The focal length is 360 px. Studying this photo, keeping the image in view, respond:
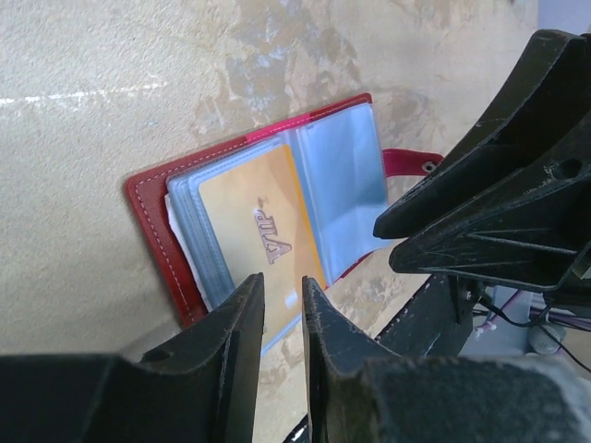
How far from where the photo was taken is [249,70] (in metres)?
0.165

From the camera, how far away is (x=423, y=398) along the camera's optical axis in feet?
0.100

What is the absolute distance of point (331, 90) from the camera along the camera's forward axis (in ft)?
0.683

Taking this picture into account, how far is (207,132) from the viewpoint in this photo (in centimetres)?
15.3

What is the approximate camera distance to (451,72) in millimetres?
325

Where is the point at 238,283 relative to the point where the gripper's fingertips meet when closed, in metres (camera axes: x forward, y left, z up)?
(0.011, 0.020, -0.002)

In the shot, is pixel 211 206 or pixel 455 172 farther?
pixel 455 172

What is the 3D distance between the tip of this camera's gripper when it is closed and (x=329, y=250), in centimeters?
6.4

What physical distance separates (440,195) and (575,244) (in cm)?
6.1

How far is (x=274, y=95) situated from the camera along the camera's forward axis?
178 mm

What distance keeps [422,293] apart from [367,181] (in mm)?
158

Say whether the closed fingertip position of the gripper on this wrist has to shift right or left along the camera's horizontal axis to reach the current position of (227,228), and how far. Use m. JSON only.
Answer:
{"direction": "left", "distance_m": 0.023}

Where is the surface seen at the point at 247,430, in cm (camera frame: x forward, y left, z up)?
(9.4, 1.4, -5.4)

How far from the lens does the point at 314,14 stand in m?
0.191

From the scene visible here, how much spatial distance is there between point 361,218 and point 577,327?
0.675 metres

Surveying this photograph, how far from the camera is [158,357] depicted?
0.069 m

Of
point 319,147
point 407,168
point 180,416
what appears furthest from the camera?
point 407,168

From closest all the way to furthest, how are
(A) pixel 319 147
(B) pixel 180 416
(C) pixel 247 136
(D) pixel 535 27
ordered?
(B) pixel 180 416 → (C) pixel 247 136 → (A) pixel 319 147 → (D) pixel 535 27

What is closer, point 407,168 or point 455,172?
point 455,172

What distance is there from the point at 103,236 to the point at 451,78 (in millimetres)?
319

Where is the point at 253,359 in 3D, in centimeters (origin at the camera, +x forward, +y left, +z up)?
(10.3, 1.4, -3.9)

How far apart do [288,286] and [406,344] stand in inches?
7.14

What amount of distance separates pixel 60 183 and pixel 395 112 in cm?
21.9

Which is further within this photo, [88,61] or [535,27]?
[535,27]

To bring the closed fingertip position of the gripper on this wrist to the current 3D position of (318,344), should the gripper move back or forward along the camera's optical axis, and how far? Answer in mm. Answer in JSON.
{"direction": "back", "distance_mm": 69}

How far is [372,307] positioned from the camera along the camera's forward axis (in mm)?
272

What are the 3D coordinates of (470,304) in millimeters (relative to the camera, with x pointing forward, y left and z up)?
(405, -191, -90)
